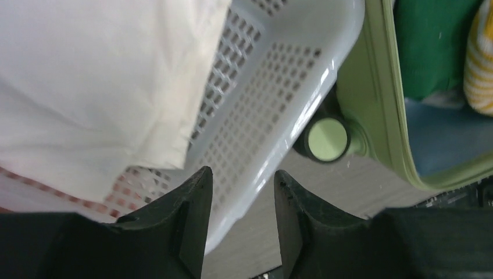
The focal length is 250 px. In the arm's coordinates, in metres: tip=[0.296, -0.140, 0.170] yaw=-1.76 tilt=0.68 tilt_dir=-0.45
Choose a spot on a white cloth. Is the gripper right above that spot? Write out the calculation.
White cloth: pixel (107, 60)
Where the gripper would land: (220, 134)
Offset right in the image ≈ -0.098 m
Offset up in the image ≈ 0.072 m
Image right, in the arm's axes = (cos(yaw), sin(yaw)) = (cos(-1.76), sin(-1.76)) = (-0.188, -0.982)
Image up, in the arm's axes = (-sin(yaw), cos(yaw)) = (0.982, -0.188)
Move = offset right * image right + offset up * image up = -0.098 * (-0.188, -0.982) + 0.072 * (0.982, -0.188) = (0.089, 0.083) m
Goal = tip + move = (0.296, -0.140) + (0.089, 0.083) = (0.385, -0.057) m
Length of the move = sqrt(0.089^2 + 0.083^2) = 0.122 m
Lined up (within 0.02 m)? 0.122 >= 0.02, so no
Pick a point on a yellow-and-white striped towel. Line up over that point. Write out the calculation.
Yellow-and-white striped towel: pixel (478, 72)
Where the gripper would land: (220, 134)
Offset right in the image ≈ 0.230 m
Offset up in the image ≈ 0.062 m
Image right, in the arm's axes = (cos(yaw), sin(yaw)) = (cos(-1.76), sin(-1.76)) = (-0.188, -0.982)
Image up, in the arm's axes = (-sin(yaw), cos(yaw)) = (0.982, -0.188)
Move = offset right * image right + offset up * image up = 0.230 * (-0.188, -0.982) + 0.062 * (0.982, -0.188) = (0.018, -0.238) m
Goal = tip + move = (0.296, -0.140) + (0.018, -0.238) = (0.314, -0.378) m
Length of the move = sqrt(0.018^2 + (-0.238)^2) = 0.239 m
Lined up before the move (within 0.02 m)? 0.239 >= 0.02, so no
